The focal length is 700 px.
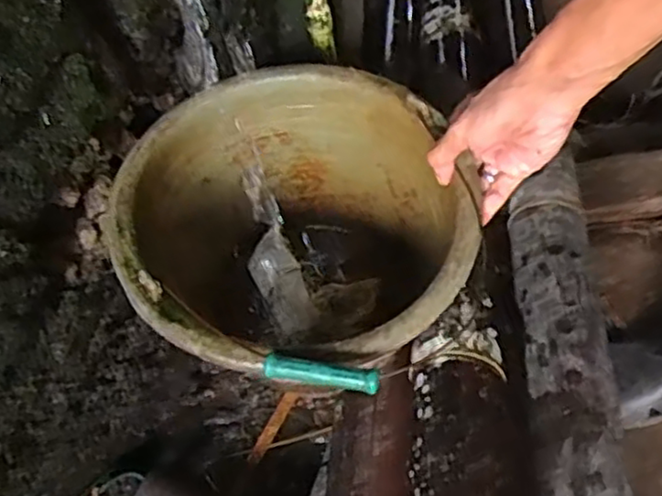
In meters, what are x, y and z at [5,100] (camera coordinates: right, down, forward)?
(-0.219, -0.099, 0.483)

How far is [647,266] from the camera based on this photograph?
98.8cm

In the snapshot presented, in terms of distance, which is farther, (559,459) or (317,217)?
(317,217)

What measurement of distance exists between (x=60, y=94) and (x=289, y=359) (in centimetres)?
26.1

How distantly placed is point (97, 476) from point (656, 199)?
2.756 feet

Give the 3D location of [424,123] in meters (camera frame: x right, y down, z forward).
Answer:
(0.078, -0.104, 0.581)

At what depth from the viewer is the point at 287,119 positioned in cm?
65.5

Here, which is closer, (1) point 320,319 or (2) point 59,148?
(2) point 59,148

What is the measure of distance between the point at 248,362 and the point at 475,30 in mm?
635

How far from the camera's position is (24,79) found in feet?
1.610

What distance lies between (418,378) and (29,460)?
39.9 cm

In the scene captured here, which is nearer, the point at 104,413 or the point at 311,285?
the point at 311,285

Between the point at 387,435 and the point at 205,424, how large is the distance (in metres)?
0.398

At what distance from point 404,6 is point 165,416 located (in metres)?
0.684

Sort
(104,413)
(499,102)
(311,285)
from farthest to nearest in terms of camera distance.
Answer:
(104,413) → (311,285) → (499,102)

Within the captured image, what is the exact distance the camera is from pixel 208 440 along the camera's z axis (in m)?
0.942

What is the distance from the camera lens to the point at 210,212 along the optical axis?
26.60 inches

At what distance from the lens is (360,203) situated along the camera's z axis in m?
0.720

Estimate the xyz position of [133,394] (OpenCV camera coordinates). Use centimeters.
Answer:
(-22.9, 17.1, 82.8)

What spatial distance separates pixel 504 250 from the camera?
0.723 m

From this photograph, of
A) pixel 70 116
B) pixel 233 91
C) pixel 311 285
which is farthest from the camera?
pixel 311 285

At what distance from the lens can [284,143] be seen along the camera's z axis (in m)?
0.675

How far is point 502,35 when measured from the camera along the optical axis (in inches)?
36.32
